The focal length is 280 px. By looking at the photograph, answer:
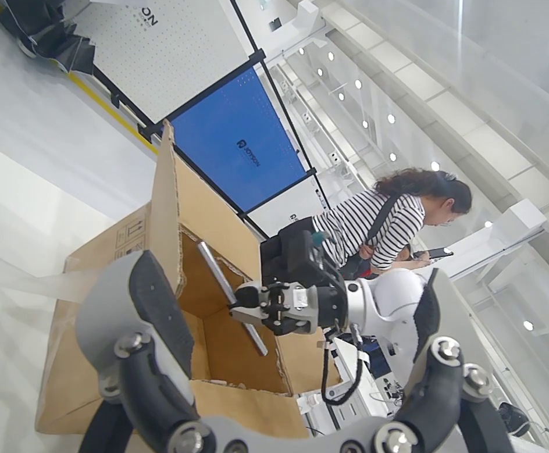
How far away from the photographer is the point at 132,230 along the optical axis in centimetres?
36.1

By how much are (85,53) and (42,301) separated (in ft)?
6.674

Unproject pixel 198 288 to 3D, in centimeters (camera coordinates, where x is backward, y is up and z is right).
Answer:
(-53.4, -11.9, -14.6)

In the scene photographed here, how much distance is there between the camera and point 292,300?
366mm

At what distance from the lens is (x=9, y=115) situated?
4.320 ft

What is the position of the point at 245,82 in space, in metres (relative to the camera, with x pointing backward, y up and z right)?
(-2.534, 1.233, -0.246)

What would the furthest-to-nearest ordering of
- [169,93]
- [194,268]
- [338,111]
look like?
[338,111], [169,93], [194,268]

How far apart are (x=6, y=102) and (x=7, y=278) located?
59.62 inches

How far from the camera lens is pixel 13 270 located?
1.113 feet

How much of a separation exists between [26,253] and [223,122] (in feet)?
8.478

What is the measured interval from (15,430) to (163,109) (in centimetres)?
258.6

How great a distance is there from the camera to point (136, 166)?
216.5cm

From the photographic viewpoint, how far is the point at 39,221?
0.411m

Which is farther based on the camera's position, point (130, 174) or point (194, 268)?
point (130, 174)

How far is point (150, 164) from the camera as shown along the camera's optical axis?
235.8cm

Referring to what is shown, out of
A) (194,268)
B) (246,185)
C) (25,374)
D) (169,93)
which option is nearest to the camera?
(25,374)

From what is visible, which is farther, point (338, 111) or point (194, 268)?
point (338, 111)

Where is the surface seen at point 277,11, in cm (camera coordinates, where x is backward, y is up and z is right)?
(-628.9, 460.1, 4.7)

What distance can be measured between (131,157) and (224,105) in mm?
956

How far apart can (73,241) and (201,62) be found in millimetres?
2264

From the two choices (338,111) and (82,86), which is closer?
(82,86)

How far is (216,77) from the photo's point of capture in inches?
94.80

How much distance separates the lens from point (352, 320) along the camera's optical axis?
352 millimetres
